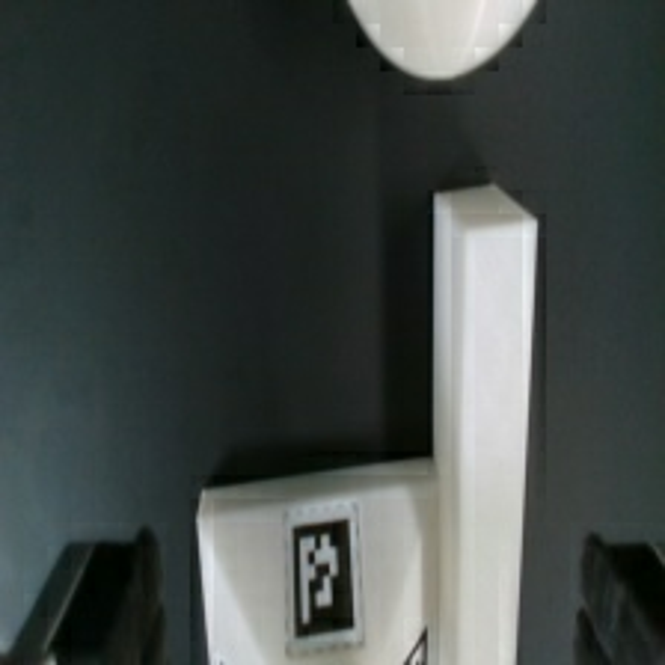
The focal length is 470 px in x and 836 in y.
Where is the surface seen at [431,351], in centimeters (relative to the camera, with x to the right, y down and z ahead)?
(3.4, 0.5, 16.7)

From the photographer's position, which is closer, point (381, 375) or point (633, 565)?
point (633, 565)

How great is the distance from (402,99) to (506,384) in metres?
0.059

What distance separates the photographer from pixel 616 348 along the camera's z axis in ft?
0.573

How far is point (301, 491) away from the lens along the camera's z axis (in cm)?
16.5

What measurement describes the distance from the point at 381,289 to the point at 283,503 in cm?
5.4

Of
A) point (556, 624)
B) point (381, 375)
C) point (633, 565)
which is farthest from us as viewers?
point (556, 624)

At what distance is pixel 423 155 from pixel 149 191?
0.088 m

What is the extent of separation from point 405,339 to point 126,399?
9.7cm

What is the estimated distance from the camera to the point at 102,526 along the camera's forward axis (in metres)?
0.169

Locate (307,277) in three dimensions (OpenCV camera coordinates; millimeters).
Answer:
(-10, -9, 158)

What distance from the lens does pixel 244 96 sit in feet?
0.478

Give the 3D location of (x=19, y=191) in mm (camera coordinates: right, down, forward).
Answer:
(-98, -24, 145)

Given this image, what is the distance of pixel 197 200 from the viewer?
150 millimetres

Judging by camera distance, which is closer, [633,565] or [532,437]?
[633,565]

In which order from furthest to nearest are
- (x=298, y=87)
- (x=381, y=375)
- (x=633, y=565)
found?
(x=381, y=375) > (x=298, y=87) > (x=633, y=565)

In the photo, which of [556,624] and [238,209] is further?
[556,624]

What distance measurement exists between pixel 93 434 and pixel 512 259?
0.140 meters

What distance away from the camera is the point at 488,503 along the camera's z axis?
14.5 cm

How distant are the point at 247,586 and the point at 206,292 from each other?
0.058m

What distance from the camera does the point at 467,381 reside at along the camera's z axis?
0.137 meters

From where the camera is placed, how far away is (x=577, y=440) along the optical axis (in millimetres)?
181

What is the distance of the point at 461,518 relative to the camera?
0.146 m
